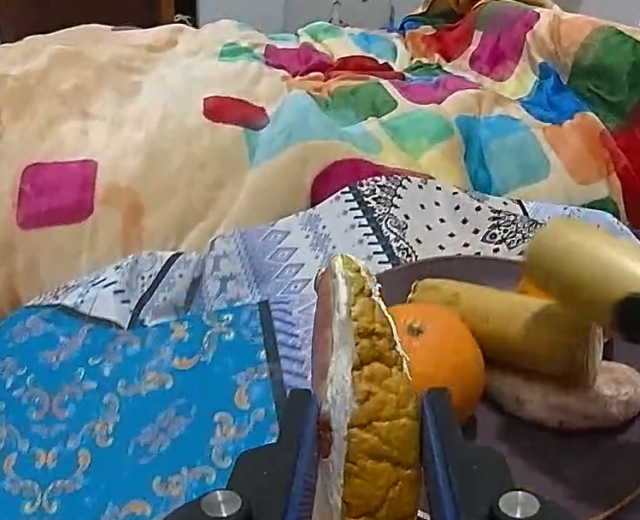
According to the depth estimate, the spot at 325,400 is 0.119 m from the camera.
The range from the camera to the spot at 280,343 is 0.297 m.
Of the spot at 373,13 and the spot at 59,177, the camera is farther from the spot at 373,13.
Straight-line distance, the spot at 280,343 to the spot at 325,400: 0.180 m.
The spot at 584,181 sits 0.569 m from the camera.
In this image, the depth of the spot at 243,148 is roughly 0.553 m.
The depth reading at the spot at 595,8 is 1.637 m.
